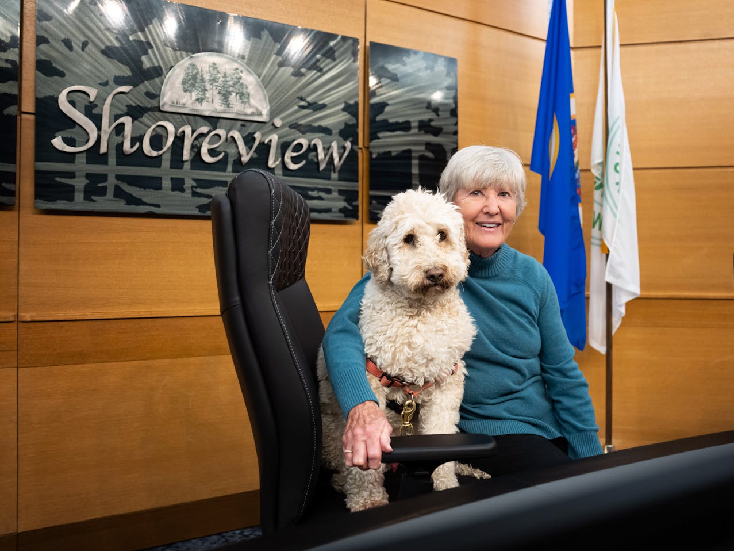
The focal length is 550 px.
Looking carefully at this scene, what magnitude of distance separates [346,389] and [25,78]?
1969 mm

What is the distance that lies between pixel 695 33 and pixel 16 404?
13.1 feet

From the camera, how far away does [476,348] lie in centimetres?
143

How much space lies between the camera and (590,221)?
3.33 meters

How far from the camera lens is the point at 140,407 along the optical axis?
239cm

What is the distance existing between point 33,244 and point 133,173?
0.48 metres

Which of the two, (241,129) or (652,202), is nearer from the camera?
(241,129)

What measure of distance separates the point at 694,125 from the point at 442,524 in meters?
3.40

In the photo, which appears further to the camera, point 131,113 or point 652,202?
point 652,202

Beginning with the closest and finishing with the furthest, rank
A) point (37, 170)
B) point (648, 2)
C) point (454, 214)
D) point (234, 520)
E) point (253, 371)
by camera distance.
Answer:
point (253, 371)
point (454, 214)
point (37, 170)
point (234, 520)
point (648, 2)

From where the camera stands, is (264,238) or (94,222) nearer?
(264,238)

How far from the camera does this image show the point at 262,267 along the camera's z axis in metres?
1.04

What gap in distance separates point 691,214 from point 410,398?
280 centimetres

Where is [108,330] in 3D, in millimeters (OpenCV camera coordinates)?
(-1093, 232, 2339)

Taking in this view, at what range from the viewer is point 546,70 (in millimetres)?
2996

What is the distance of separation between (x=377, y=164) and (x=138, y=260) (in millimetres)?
1241

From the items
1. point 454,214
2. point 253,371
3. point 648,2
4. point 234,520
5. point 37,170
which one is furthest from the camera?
point 648,2

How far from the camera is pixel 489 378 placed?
142cm

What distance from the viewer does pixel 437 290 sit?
47.4 inches

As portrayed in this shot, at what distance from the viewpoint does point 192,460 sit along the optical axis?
2498 millimetres

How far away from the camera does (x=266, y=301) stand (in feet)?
3.38

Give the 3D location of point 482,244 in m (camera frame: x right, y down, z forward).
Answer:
(0.31, -0.08, 1.49)

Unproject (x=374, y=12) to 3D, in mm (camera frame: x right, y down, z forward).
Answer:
(39, -1355, 2838)
